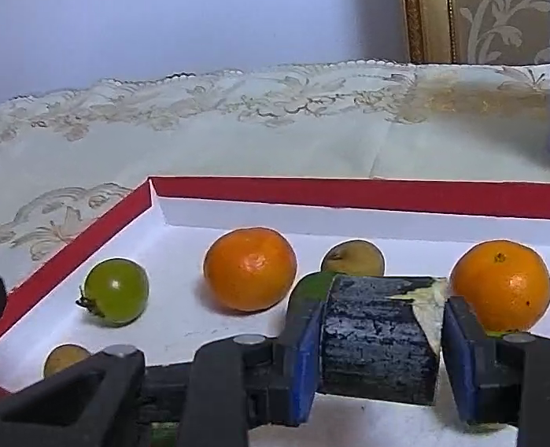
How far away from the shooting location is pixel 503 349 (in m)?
0.095

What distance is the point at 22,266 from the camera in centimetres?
38.5

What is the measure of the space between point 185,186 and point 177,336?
0.395 feet

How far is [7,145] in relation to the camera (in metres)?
0.644

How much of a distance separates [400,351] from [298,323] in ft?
0.078

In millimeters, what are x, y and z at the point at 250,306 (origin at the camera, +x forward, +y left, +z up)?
(286, 12, -40)

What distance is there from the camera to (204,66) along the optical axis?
3.383ft

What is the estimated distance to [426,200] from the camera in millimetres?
310

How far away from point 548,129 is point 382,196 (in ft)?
0.536

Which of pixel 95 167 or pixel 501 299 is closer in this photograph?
pixel 501 299

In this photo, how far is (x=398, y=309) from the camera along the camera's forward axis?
12.8 cm

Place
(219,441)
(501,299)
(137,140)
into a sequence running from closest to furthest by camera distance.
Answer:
1. (219,441)
2. (501,299)
3. (137,140)

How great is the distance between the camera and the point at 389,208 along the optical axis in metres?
0.321

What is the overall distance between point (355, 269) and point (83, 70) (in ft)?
3.139

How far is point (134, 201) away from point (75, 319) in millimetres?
90

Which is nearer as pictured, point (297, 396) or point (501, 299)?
point (297, 396)

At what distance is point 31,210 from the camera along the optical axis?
47.3cm

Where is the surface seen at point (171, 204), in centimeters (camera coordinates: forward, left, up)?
(38.9, 6.9, 1.2)

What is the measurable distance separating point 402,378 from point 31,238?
368 millimetres

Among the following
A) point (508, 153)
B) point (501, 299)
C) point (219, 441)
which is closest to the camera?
point (219, 441)

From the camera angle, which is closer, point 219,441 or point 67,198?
point 219,441

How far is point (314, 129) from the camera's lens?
50.2cm

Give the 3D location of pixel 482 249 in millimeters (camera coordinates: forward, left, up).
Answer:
(241, -88, -12)
